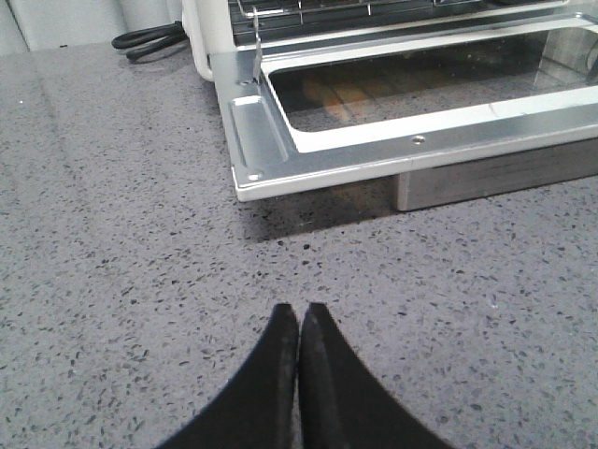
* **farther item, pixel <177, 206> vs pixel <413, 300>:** pixel <177, 206>
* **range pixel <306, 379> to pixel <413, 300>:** 10.0 cm
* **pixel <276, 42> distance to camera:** 32.2 cm
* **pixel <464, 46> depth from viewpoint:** 32.4 cm
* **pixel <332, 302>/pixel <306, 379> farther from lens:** pixel <332, 302>
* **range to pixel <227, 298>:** 18.7 cm
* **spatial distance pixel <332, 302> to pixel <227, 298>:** 4.3 cm
